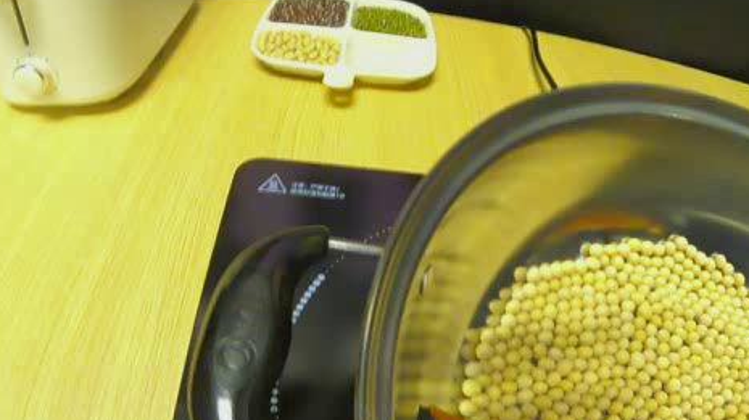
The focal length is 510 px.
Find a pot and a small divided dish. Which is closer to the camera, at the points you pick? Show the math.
Pot: pixel (654, 343), depth ≈ 17.7 cm
Small divided dish: pixel (347, 34), depth ≈ 38.0 cm
Depths: 17.7 < 38.0
Answer: pot
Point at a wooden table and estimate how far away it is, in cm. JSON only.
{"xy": [24, 293], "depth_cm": 22.0}
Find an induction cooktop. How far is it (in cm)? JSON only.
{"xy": [314, 198], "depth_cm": 24.0}
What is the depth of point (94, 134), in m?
0.300
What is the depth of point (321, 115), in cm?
33.4
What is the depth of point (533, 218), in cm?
19.3
